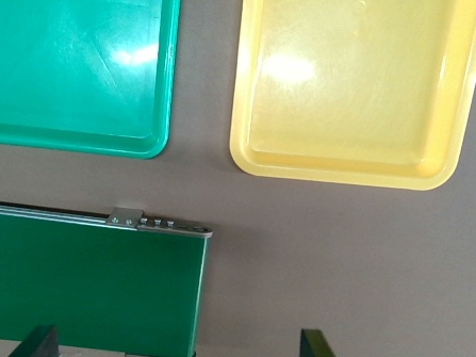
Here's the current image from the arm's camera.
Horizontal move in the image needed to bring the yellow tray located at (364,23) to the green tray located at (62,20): left.
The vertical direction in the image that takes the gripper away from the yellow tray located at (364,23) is down.
